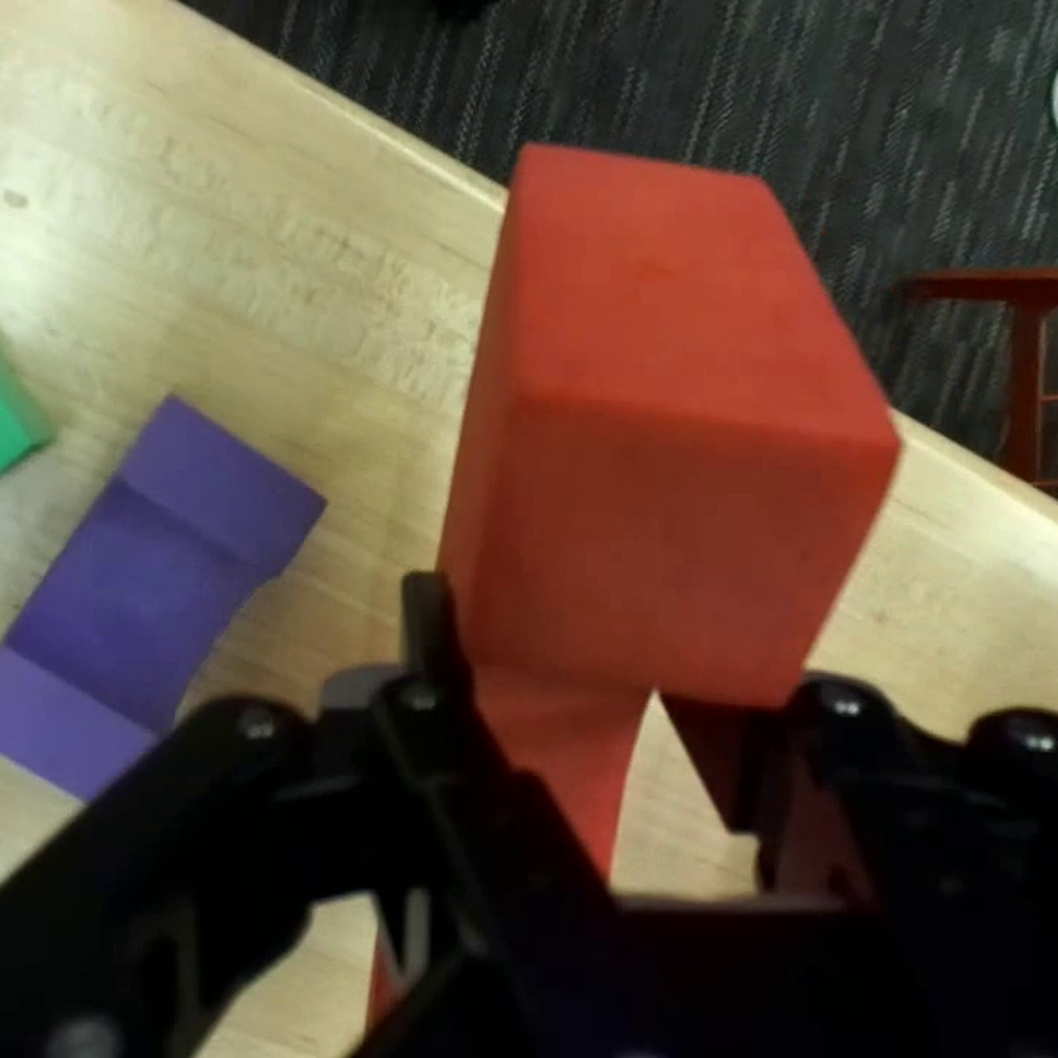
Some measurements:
(1) To spot the purple block seen at (202, 516) near the beginning of an edge-to-edge sweep of the photo, should the sweep begin at the left or right edge?
Solution: left
(2) If the image is turned a quarter turn counterclockwise, does the purple block seen at (202, 516) end up lower or higher than the red block seen at (678, 438)?
Solution: lower
